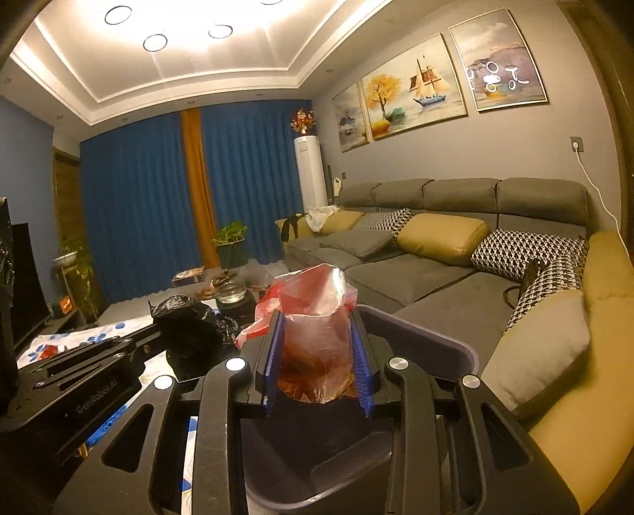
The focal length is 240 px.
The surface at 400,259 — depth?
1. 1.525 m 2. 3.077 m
1
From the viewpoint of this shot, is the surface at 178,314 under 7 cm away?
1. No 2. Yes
1
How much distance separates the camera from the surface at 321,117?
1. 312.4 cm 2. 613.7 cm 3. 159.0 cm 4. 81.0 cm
1
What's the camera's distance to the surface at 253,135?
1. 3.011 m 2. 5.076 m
1
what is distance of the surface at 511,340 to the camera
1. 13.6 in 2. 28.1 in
1
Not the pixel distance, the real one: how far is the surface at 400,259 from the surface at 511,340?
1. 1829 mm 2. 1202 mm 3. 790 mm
2
